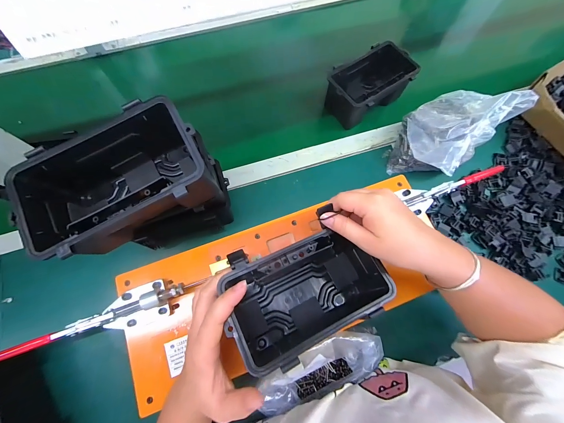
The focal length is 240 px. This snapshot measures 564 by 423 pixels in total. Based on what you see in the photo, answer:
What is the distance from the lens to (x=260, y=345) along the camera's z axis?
0.971 ft

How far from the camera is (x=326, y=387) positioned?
1.081 feet

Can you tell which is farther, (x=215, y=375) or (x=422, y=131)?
(x=422, y=131)

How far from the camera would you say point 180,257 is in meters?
0.347

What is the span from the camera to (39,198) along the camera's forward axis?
0.253m

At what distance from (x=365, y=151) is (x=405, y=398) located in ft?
1.340

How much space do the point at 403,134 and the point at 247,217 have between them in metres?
0.339

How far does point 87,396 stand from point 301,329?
0.335 m

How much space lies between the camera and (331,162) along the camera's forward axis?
0.494 meters

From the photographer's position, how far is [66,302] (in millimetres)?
450

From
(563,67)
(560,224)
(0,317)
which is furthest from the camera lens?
(563,67)

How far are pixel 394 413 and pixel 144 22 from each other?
0.425 meters

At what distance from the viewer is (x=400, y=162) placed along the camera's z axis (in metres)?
0.474

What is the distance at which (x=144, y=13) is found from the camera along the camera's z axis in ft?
0.645

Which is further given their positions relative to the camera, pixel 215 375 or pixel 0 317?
pixel 0 317

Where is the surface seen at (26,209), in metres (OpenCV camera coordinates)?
(-0.241, -0.002, 0.230)

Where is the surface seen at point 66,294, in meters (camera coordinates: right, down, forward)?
(-0.399, 0.154, 0.451)

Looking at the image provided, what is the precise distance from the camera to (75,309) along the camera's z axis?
1.503 ft

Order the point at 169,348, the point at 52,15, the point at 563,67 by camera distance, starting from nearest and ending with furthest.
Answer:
the point at 52,15 → the point at 169,348 → the point at 563,67

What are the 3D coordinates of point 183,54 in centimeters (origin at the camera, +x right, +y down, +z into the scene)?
(-29.7, -47.3, 73.0)

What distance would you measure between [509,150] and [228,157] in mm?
617

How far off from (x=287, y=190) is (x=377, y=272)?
0.251 m

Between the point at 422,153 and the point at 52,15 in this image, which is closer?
the point at 52,15
